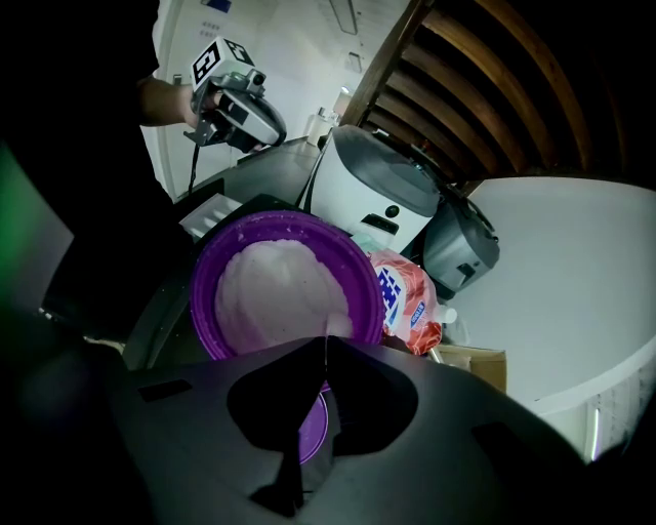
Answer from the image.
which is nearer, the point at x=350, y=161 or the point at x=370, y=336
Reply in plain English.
Looking at the point at x=350, y=161 and the point at x=370, y=336, what sits nearer the lens is the point at x=370, y=336.
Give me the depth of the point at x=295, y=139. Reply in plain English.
The depth of the point at x=295, y=139 is 3133 mm.
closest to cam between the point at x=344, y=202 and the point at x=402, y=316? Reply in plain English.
Depth-wise, of the point at x=344, y=202 and the point at x=402, y=316, the nearer is the point at x=402, y=316.
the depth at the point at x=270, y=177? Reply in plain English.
The photo places the point at x=270, y=177 at a depth of 1970 mm.
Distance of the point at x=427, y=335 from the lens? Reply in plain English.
From the viewpoint of this photo, the point at x=427, y=335 is 205 mm away.
